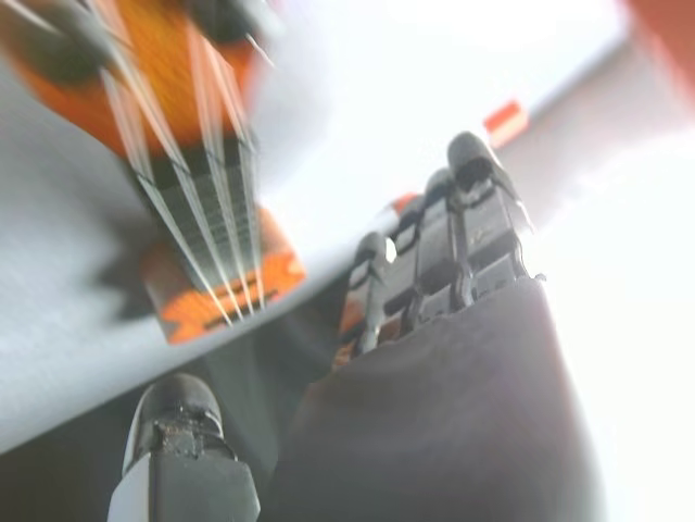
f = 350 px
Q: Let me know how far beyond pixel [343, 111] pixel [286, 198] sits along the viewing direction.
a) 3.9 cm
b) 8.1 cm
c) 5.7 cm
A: c) 5.7 cm
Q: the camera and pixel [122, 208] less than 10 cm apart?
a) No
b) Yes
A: a) No
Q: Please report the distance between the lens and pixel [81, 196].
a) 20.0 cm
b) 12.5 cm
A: b) 12.5 cm
